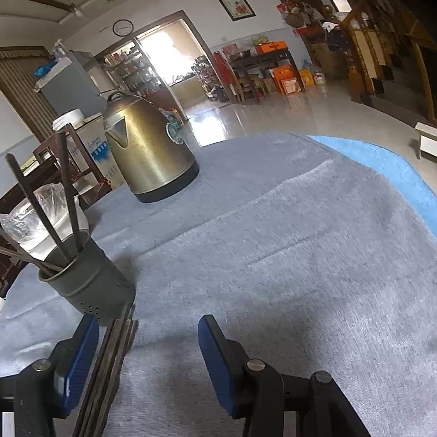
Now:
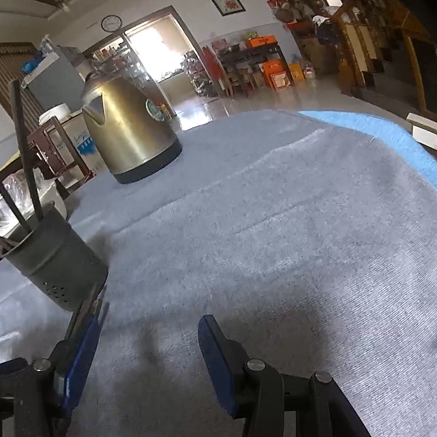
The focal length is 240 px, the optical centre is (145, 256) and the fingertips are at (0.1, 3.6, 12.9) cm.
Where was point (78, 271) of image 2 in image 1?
[111, 293]
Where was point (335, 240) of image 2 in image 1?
[331, 276]
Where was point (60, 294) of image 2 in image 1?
[94, 312]
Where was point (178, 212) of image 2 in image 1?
[198, 239]
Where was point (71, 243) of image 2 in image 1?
[107, 269]
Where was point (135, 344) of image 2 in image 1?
[163, 357]
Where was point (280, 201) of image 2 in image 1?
[288, 236]
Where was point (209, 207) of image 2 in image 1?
[226, 236]
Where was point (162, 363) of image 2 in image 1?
[186, 373]
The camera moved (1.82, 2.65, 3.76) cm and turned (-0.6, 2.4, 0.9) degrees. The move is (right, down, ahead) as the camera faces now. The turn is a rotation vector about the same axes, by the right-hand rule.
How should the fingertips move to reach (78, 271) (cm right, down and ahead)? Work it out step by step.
In image 1: (111, 293)
Lens distortion: too large to triangulate
Depth by eye ≈ 23.9 cm
Right of the camera ≈ -7.0 cm
Down from the camera ≈ 1.6 cm
From the fingertips = (right, down, depth) - fingertips = (-7.0, 1.6, 23.9) - (0.1, 3.6, 12.9) = (-7.1, -2.0, 11.0) cm
Between the fingers? no
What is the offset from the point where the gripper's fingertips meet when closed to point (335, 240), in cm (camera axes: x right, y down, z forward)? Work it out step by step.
In image 1: (331, 276)
Lens distortion: too large to triangulate
Depth by eye ≈ 14.4 cm
Right of the camera ≈ 14.9 cm
Down from the camera ≈ -1.2 cm
From the fingertips = (right, down, depth) - fingertips = (14.9, -1.2, 14.4) - (0.1, 3.6, 12.9) = (14.8, -4.8, 1.5) cm
Between the fingers? no
